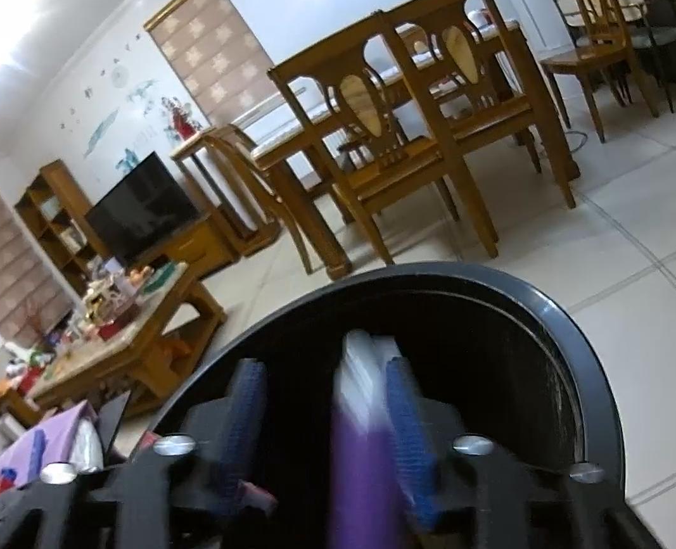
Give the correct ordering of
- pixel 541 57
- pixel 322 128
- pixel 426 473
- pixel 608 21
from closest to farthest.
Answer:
1. pixel 426 473
2. pixel 322 128
3. pixel 608 21
4. pixel 541 57

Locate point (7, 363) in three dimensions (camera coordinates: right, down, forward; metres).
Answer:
(-3.088, 0.834, 2.627)

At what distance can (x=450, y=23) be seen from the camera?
3.675 ft

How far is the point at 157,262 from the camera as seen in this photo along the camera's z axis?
3.358 meters

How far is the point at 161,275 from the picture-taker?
6.960 feet

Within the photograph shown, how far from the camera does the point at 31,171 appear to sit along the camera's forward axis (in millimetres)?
3473

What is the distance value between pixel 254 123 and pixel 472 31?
2430 mm

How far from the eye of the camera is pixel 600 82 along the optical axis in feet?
7.296

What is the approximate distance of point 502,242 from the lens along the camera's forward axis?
4.850 feet

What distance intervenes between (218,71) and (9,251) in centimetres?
294.4

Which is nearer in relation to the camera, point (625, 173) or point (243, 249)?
point (625, 173)

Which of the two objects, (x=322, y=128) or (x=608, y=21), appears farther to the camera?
(x=608, y=21)

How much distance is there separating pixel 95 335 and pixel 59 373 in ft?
1.150

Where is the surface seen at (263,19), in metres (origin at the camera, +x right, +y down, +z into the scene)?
(-0.597, -2.137, 2.729)

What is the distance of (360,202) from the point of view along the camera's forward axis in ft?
4.472

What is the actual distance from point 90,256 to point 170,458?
4.479 m

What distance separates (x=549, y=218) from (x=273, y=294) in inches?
61.01

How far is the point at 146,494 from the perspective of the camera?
0.061m

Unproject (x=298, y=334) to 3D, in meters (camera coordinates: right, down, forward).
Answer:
(-0.026, 0.040, 0.255)

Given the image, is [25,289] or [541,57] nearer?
[541,57]

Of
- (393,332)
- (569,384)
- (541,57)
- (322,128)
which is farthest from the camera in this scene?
(541,57)

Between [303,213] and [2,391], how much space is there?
282.4 cm

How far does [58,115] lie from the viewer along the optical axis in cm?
314.8
